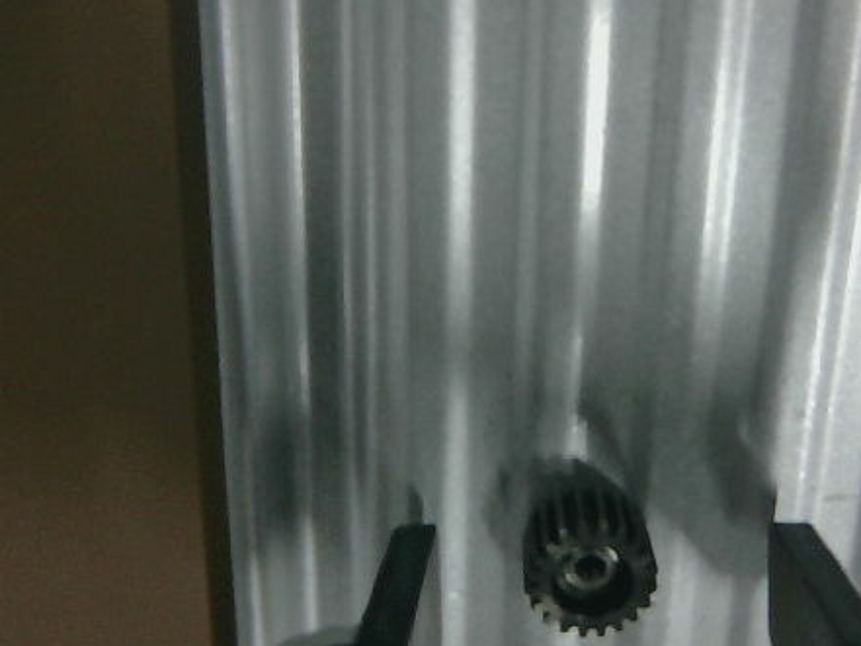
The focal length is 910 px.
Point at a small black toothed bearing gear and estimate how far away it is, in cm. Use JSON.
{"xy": [590, 566], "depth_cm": 14.8}
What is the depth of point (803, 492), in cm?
15.4
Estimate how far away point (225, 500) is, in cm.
15.6
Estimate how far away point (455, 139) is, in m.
0.138
